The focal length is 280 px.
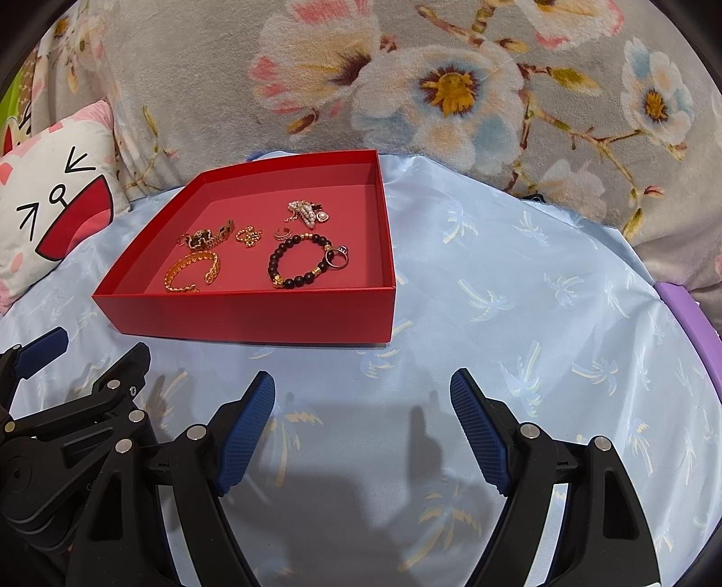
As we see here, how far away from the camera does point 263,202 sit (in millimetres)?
317

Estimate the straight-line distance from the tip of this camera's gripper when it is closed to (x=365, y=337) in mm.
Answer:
46

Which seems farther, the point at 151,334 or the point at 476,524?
the point at 151,334

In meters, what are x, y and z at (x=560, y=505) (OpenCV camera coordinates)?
(0.109, 0.111, 0.094)

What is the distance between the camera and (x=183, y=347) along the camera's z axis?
0.581 feet

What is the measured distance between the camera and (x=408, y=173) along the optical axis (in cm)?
31.6

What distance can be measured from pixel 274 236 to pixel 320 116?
0.620 feet

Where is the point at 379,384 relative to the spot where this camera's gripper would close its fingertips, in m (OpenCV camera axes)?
(0.009, 0.012, 0.034)

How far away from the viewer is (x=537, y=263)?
231 mm

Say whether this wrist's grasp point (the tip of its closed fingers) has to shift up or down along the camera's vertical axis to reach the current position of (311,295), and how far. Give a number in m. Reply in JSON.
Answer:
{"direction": "up", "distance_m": 0.040}

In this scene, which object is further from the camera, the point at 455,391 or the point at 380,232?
the point at 380,232

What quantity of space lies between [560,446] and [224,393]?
17.5cm

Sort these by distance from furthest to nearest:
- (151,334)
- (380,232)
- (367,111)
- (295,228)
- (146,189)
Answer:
(146,189) → (367,111) → (295,228) → (380,232) → (151,334)

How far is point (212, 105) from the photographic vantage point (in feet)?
0.960

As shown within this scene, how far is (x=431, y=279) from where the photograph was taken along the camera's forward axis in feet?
0.753

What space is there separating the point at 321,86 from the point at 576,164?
1.157ft

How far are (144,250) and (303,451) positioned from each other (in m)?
0.245

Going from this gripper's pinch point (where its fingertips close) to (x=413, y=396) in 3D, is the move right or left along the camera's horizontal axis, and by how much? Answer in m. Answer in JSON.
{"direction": "right", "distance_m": 0.029}

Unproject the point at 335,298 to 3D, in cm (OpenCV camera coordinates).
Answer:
(-1.4, -0.3, 14.6)

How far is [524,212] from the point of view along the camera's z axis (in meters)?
0.274

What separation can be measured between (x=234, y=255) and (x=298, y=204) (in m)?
0.088

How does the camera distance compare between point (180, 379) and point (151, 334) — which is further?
point (151, 334)

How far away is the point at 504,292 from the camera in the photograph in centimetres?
21.7

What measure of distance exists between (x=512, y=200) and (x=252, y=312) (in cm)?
31.1

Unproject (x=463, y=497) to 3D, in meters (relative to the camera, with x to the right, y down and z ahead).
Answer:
(0.051, 0.099, 0.111)

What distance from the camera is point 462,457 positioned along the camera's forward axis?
128 millimetres

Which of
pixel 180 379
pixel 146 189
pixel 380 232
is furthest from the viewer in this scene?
pixel 146 189
